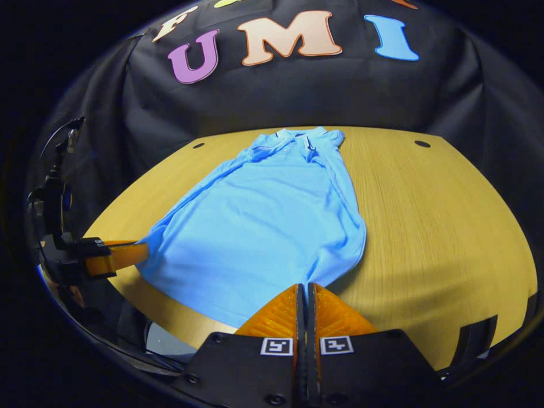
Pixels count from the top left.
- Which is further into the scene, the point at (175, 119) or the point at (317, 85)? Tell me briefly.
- The point at (175, 119) is deeper.
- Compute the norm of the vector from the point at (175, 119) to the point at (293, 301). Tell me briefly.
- 93.8cm
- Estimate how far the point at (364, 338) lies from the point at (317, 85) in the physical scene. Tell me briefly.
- Approximately 72.1cm.
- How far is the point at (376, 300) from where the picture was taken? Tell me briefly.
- About 14.8cm from the camera.
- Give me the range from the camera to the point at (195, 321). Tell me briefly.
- The camera is 16.5cm from the point at (195, 321).
